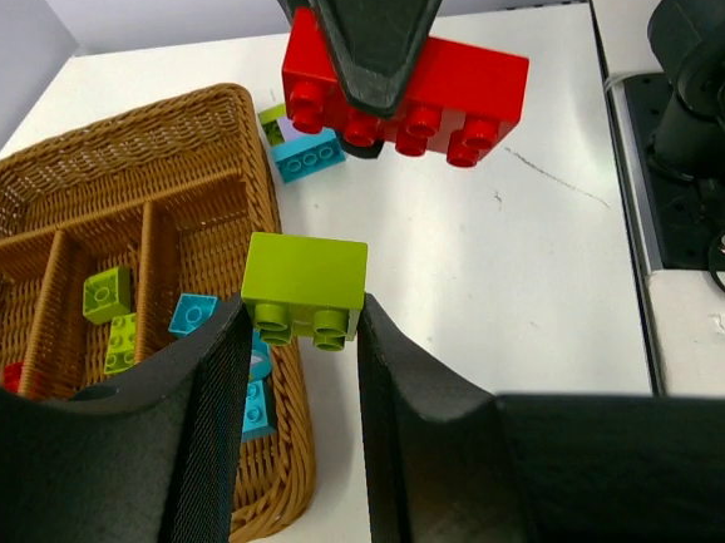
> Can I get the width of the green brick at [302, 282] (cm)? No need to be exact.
3 cm
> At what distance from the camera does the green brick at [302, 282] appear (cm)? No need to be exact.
13 cm
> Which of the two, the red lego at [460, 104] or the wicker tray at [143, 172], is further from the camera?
the wicker tray
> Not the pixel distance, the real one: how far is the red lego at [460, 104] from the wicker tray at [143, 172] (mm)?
451 mm
